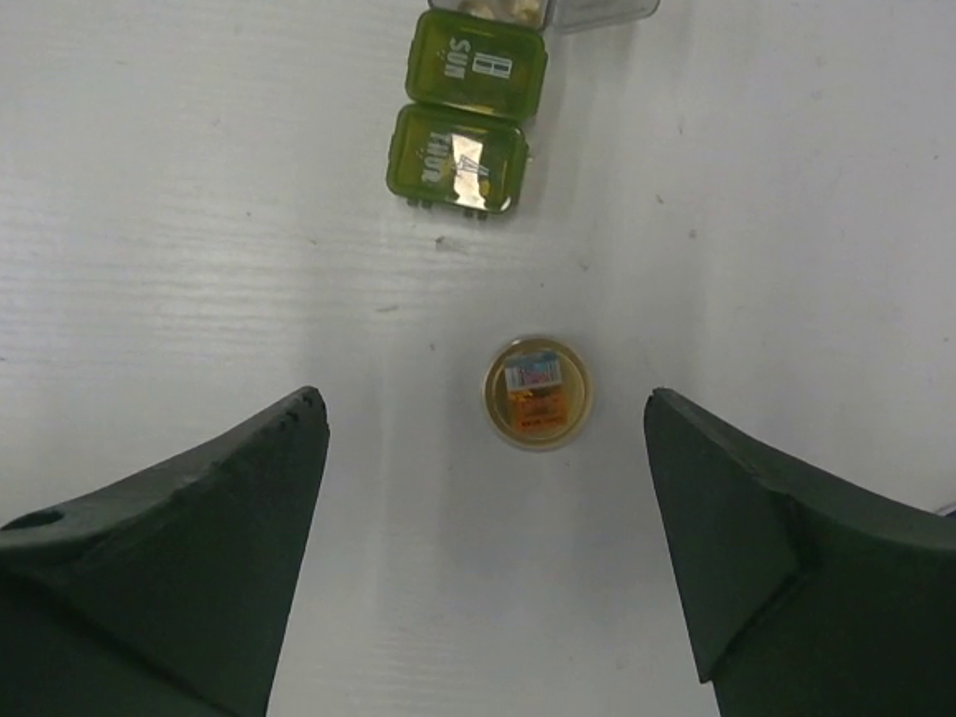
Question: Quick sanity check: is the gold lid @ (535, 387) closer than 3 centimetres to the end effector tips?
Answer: nope

